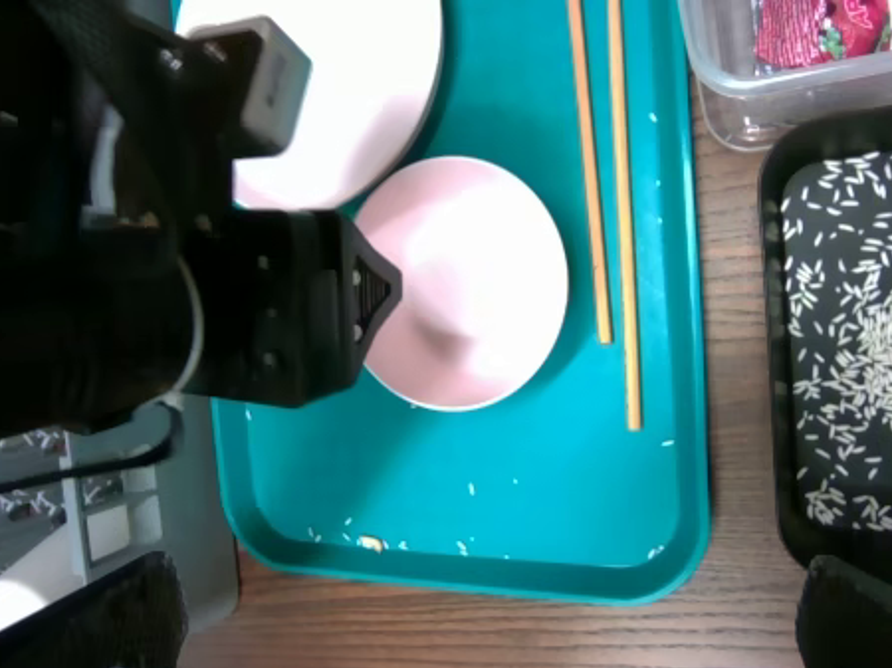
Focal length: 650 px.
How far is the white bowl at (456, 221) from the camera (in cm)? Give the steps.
Actual size ≈ 12.1 cm
Opposite edges: (454, 156), (474, 407)
Size in pixels = √((474 - 454)² + (407 - 156)²) = 252 px
Distance = focal length · actual size / size in pixels = 650 · 12.1 / 252 = 31.2 cm
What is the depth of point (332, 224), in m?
0.21
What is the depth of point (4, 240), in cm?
13.8
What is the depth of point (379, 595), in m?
0.40
